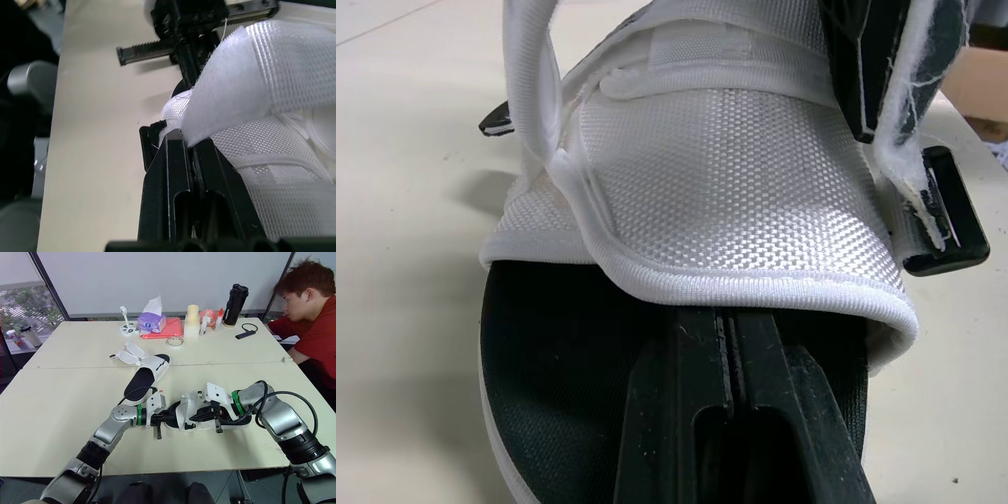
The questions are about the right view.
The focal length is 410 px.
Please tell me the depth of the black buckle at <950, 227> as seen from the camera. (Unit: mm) 85 mm.
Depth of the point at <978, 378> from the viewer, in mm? 119 mm.
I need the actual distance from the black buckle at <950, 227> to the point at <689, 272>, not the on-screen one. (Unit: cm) 6 cm.
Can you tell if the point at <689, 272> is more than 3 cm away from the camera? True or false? True.
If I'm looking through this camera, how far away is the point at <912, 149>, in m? 0.09 m.
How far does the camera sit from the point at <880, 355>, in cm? 10 cm.
